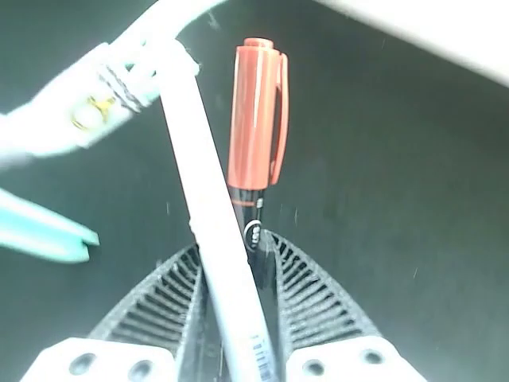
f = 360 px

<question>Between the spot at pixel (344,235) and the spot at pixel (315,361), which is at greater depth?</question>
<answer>the spot at pixel (344,235)</answer>
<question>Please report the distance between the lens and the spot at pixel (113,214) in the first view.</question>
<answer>28.8 centimeters</answer>
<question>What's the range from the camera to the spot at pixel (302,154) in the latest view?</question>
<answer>33.4 centimeters</answer>
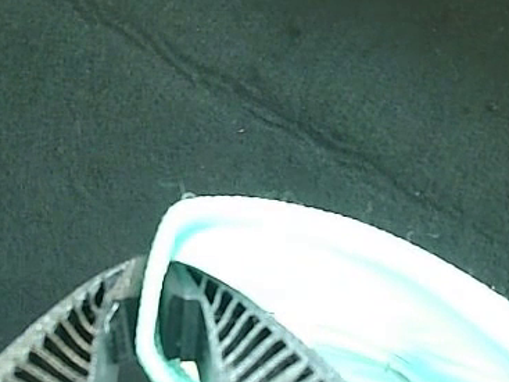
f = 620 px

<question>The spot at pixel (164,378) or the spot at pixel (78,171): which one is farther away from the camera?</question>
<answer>the spot at pixel (78,171)</answer>
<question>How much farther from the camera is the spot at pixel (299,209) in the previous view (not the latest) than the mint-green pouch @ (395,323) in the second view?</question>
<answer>11.6 centimeters</answer>
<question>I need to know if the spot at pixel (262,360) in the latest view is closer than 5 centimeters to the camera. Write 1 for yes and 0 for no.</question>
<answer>0</answer>
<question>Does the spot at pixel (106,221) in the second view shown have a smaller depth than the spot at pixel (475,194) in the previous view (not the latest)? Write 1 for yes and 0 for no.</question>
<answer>1</answer>
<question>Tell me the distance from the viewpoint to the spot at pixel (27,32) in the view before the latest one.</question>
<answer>36.0 centimeters</answer>
